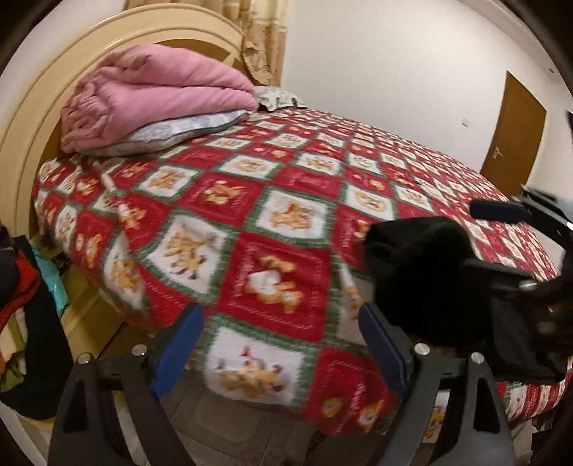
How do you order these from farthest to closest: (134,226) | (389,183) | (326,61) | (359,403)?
1. (326,61)
2. (389,183)
3. (134,226)
4. (359,403)

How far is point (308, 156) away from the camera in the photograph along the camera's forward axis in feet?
1.332

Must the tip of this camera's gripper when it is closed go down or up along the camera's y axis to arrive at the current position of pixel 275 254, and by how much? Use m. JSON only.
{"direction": "up", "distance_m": 0.025}

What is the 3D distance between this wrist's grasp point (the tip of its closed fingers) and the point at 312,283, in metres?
0.070

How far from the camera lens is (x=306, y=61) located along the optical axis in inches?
60.06

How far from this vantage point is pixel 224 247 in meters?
0.210

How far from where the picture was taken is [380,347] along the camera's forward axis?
78mm

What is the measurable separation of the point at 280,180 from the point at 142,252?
20.6 centimetres

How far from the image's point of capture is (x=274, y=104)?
0.857m

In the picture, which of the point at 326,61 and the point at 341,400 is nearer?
the point at 341,400

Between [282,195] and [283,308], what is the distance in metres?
0.152

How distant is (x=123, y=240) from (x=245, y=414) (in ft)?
1.992

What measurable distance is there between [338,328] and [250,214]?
0.152 meters

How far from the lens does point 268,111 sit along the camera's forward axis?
0.844m

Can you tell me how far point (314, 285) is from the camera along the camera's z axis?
0.192 metres

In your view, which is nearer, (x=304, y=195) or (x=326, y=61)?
(x=304, y=195)

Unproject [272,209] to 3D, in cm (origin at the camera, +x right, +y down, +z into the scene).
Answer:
(-0.9, -4.2, 25.5)

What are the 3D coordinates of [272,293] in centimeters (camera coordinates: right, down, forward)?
(-0.6, 4.1, 18.6)

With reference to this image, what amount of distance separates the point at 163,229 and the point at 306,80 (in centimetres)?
215.3

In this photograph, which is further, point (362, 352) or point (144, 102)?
point (144, 102)

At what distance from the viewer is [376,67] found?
1.425 metres

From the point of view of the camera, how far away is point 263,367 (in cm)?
14.6

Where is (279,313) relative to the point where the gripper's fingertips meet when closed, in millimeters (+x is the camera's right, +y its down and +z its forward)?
(0, 22, 45)

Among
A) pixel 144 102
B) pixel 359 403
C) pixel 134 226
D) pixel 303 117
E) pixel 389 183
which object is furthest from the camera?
pixel 303 117

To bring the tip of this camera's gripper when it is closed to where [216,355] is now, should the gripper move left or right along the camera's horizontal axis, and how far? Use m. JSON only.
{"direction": "left", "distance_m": 0.049}

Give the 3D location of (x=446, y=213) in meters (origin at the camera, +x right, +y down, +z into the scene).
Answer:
(0.335, -0.064, 0.344)

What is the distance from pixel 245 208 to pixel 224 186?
0.183 ft
